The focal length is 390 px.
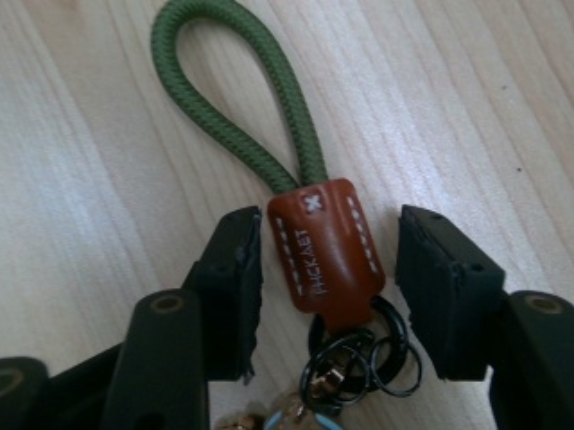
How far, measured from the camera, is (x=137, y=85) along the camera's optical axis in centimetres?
11.8

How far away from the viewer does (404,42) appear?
112mm

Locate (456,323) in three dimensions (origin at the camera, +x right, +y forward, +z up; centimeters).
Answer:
(3.1, 6.9, -2.0)

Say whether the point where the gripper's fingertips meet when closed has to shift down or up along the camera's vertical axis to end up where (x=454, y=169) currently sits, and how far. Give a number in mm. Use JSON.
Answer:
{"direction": "up", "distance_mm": 20}

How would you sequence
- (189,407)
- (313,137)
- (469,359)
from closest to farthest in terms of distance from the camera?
(189,407), (469,359), (313,137)

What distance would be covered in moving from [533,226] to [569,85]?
1.64 inches

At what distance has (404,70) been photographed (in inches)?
4.40

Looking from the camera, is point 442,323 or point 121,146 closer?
point 442,323

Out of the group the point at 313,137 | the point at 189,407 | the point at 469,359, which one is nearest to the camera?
the point at 189,407

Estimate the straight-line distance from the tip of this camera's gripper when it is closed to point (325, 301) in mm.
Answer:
19

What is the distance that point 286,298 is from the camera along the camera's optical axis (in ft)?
0.373

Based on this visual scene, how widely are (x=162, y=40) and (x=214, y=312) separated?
79 mm

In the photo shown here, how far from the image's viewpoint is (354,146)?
0.113m

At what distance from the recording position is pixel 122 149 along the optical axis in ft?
0.388

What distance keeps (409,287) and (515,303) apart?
1.38 inches

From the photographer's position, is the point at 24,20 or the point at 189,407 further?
the point at 24,20

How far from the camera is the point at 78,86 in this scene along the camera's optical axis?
0.119 meters

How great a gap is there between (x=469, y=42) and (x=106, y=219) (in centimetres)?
11.9

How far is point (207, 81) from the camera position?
0.116 m

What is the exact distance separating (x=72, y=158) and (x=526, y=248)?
136 mm

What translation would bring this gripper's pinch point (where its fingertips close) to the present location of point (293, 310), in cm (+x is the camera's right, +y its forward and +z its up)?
(-1.0, 0.1, -2.1)

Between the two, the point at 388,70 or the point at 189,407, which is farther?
the point at 388,70

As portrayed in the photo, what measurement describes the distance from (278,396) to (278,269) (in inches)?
1.47

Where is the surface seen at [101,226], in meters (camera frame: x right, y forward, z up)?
(-0.056, 0.118, -0.004)

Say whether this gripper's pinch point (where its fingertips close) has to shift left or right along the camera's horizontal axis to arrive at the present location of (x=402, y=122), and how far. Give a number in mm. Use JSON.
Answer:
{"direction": "right", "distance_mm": 22}

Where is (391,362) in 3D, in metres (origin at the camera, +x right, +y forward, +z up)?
(0.029, 0.105, -0.040)

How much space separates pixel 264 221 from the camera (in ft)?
0.376
